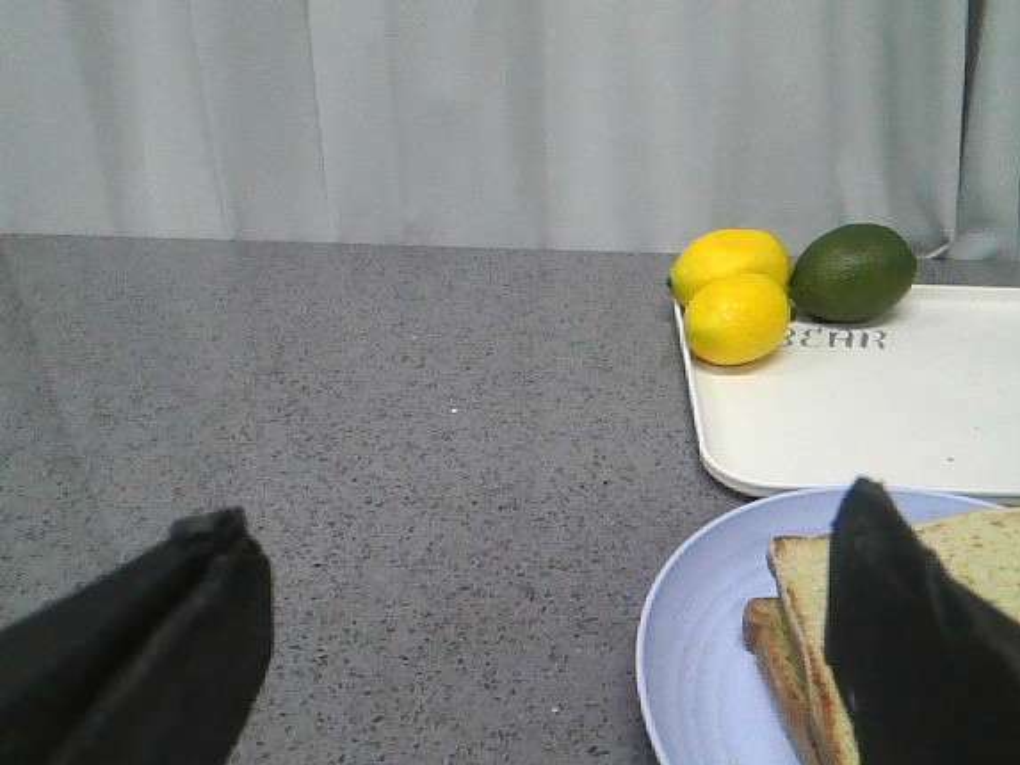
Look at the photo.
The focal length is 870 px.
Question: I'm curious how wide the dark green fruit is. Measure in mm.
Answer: 81

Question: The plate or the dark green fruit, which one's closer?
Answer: plate

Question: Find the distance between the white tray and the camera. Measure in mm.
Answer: 547

